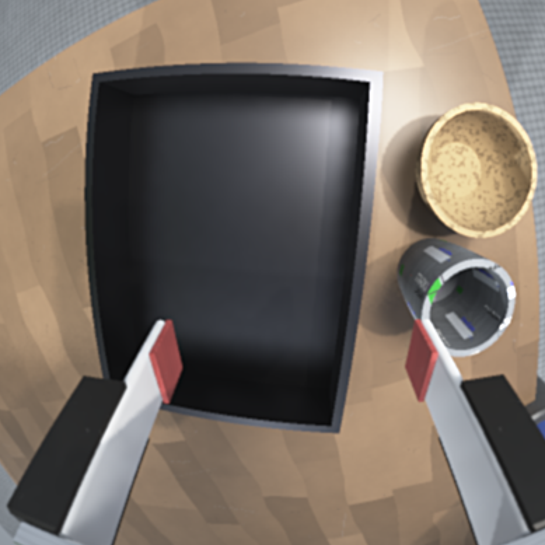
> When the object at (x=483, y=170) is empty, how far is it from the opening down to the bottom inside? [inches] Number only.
1.6
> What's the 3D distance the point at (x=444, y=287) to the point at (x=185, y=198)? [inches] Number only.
7.6
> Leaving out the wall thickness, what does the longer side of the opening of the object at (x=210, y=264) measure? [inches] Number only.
8.4
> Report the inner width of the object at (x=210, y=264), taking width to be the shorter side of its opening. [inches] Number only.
6.3
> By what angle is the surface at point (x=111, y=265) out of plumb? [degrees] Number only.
0
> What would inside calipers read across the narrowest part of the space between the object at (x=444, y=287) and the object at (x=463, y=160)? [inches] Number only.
0.3
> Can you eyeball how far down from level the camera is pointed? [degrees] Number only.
72
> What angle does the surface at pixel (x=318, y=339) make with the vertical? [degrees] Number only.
90
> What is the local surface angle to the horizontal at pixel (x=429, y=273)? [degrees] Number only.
89
